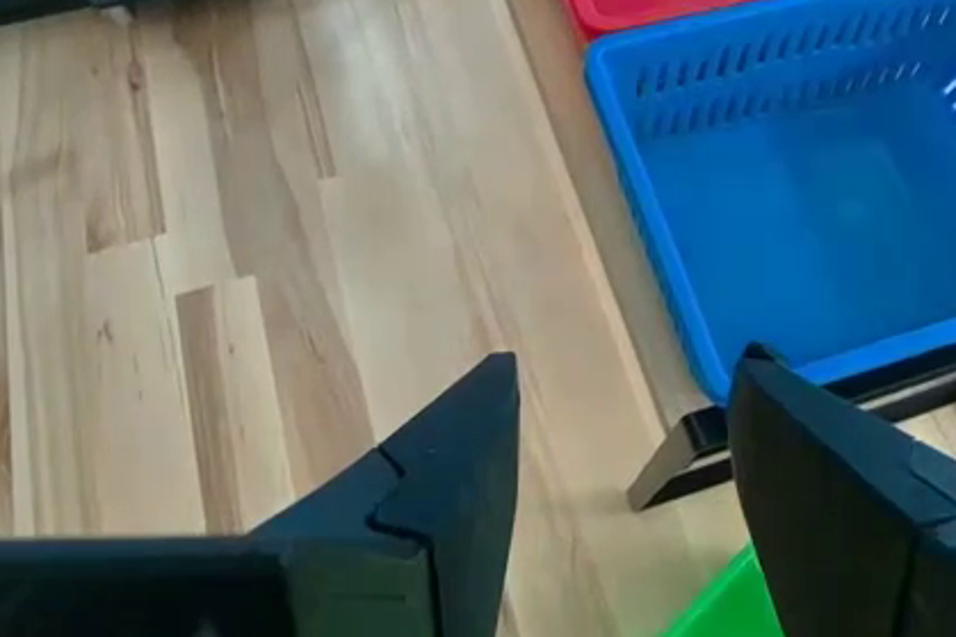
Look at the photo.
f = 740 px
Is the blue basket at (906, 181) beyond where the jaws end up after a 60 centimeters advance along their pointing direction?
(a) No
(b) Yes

a

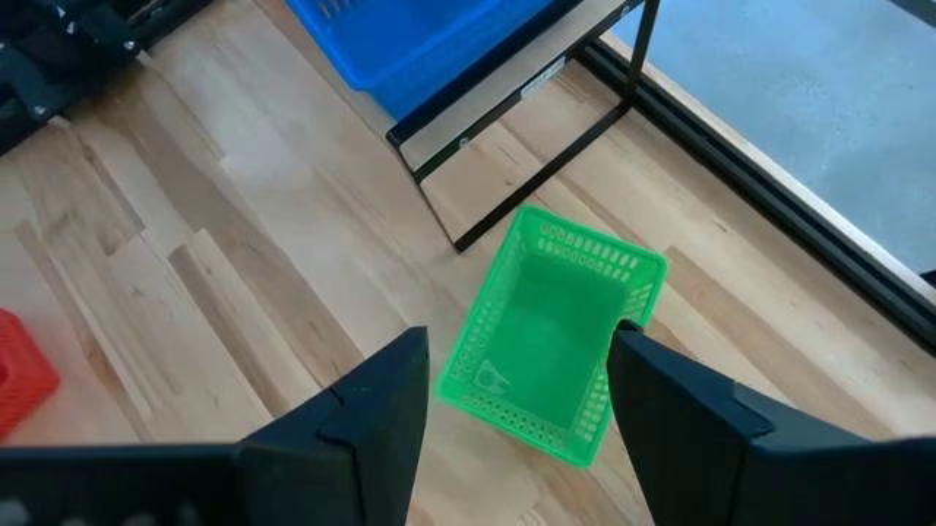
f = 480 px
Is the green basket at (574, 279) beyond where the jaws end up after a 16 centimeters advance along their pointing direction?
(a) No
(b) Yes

b

